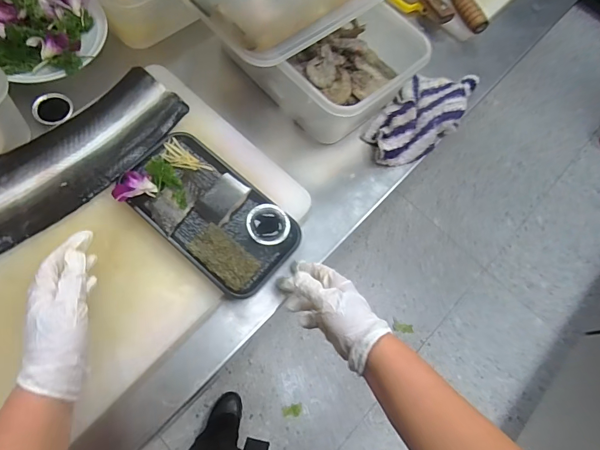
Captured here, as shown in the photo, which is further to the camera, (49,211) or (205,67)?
(205,67)

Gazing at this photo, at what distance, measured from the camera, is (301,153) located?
0.60 meters

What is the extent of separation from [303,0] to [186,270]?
1.245ft

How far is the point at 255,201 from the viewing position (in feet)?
1.68

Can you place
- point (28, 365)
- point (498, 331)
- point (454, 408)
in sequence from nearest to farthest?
point (28, 365) → point (454, 408) → point (498, 331)

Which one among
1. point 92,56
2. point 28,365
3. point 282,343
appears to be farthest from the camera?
point 282,343

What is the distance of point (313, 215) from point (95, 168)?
0.31m

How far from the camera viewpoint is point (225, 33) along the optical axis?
503 millimetres

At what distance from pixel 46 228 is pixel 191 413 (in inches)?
34.83

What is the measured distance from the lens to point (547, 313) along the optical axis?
1497mm

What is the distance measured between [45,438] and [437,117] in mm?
638

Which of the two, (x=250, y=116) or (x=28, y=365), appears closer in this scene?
(x=28, y=365)

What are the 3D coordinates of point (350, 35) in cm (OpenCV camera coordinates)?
(8.2, -31.6, 64.4)

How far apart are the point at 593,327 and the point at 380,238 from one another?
2.625ft

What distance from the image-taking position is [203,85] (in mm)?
637

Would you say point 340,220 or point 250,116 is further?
point 250,116

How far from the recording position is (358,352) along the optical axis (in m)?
0.39

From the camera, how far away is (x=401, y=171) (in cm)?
61.3

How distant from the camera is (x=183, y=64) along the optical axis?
2.060 ft

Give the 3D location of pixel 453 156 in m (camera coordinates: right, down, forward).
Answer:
(0.647, -0.294, 1.679)

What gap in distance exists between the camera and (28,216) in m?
0.45

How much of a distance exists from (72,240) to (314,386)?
1.02m

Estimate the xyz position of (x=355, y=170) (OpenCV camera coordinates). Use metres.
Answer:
(0.084, -0.086, 0.604)
